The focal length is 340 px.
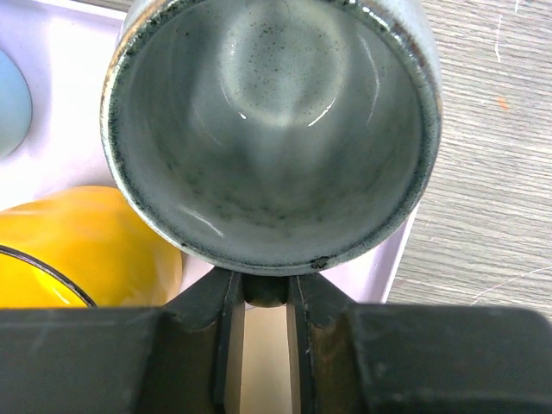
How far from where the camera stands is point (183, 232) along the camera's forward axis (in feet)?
0.320

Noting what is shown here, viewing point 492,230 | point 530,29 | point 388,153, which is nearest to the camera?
point 388,153

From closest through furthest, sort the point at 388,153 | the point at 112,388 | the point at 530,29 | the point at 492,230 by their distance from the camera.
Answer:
the point at 112,388, the point at 388,153, the point at 530,29, the point at 492,230

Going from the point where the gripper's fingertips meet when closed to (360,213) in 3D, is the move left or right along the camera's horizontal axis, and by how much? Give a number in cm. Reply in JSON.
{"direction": "right", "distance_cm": 2.8}

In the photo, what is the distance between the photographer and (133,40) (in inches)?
2.61

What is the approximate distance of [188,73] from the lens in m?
0.109

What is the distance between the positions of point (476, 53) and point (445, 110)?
0.093 feet

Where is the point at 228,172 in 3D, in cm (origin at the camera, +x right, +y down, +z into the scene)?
(-1.5, -1.3, 12.0)

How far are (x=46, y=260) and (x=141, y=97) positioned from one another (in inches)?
2.20

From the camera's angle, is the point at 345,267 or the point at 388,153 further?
the point at 345,267

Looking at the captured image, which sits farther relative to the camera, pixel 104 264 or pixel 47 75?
pixel 47 75

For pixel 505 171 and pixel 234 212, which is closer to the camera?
pixel 234 212

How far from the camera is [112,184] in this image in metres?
0.177

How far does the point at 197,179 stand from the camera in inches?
4.37

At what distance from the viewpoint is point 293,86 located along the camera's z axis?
0.124 meters

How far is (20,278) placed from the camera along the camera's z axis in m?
0.097

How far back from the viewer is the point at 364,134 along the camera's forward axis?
0.111m

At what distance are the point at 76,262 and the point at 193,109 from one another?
6.2 cm

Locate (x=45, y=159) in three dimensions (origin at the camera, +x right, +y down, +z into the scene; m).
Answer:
(-0.117, -0.027, 0.173)

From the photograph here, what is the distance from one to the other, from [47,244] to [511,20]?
0.212m

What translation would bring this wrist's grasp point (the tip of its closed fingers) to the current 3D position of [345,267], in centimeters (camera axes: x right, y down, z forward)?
(4.4, 1.4, 4.1)

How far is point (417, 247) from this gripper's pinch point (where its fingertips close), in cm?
9.3

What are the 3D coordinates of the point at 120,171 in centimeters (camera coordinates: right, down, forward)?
(-3.8, -1.0, 8.4)

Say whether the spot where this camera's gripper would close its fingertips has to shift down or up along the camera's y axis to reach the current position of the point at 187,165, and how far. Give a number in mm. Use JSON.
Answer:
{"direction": "up", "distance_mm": 33}

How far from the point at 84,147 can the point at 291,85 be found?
0.373 ft

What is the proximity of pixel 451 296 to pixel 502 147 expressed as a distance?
0.287 feet

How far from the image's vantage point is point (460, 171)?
0.176m
